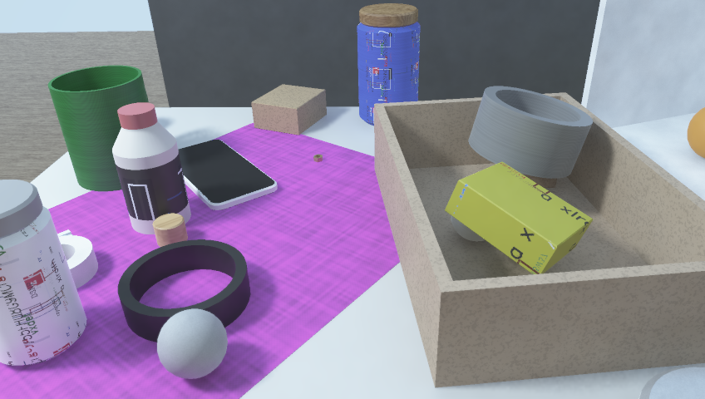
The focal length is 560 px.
Find the depth of the cylinder at pixel 170,229. In cm, please. -> 47.4
If I'm looking through this camera, how far away is the surface at 421,326 in cm? -> 37.8
At what distance from the camera does the surface at 320,110 appear in cm? -> 73.0
I'd like to know which is nearer the camera: the box at pixel 289,109 or the surface at 704,288. -> surface at 704,288
Range to the surface at 51,244 in cm? -> 35.1
